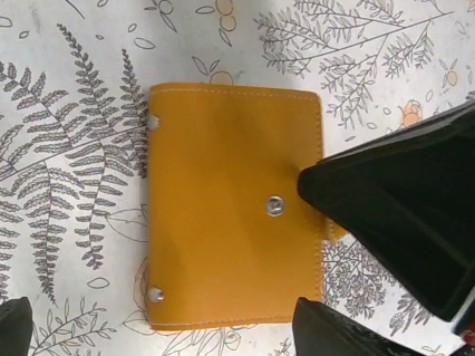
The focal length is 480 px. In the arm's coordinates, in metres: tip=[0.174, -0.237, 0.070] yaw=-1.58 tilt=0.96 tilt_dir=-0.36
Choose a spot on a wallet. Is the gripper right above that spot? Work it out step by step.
Wallet: at (240, 234)
Where the gripper would land: (102, 295)
Offset right in the picture ≈ 0.056 m
Offset up in the picture ≈ 0.027 m
Picture right, in the arm's axes = (cos(yaw), sin(yaw)) = (cos(-1.58), sin(-1.58)) = (-0.009, -1.000)
Picture up, in the arm's axes = (-sin(yaw), cos(yaw)) = (1.000, -0.009)
Move = offset right × picture right + offset up × picture up = 0.056 × (-0.009, -1.000) + 0.027 × (1.000, -0.009) = (0.026, -0.056) m
New position = tip + move = (0.174, -0.237) + (0.026, -0.056) = (0.200, -0.293) m
Length of the move = √(0.026² + (-0.056)²) = 0.062 m
Lined up (within 0.02 m)? 0.062 ≥ 0.02, so no
